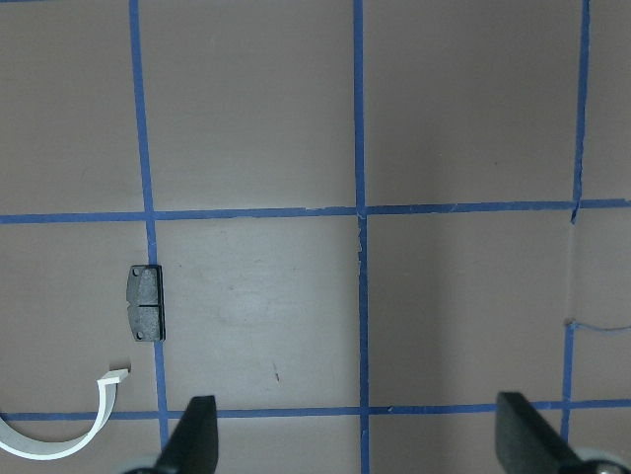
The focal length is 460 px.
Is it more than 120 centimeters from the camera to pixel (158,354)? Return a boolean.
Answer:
false
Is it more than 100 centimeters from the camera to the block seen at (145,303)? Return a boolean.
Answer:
false
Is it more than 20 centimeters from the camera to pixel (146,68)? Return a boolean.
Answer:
true
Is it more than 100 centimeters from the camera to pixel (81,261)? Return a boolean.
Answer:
false
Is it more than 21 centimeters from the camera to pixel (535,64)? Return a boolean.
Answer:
true
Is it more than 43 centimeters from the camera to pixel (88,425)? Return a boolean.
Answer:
true
